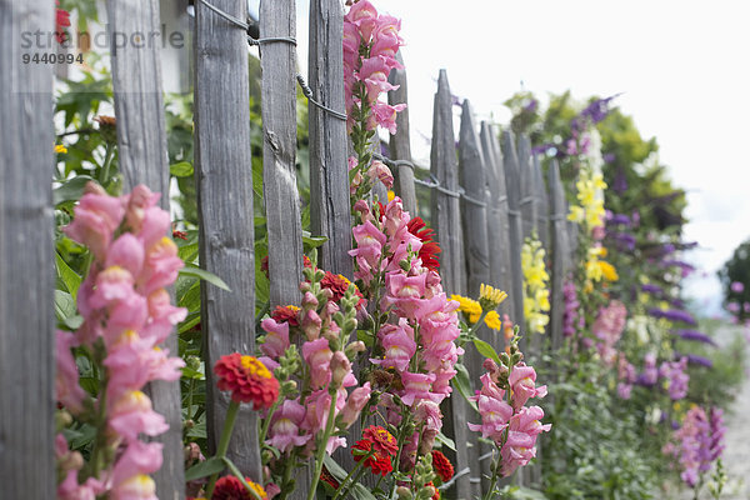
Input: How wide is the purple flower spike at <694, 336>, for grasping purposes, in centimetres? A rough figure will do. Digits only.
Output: 4
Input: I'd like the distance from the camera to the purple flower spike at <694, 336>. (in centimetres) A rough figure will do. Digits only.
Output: 321
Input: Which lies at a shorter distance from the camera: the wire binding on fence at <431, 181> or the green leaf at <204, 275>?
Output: green leaf
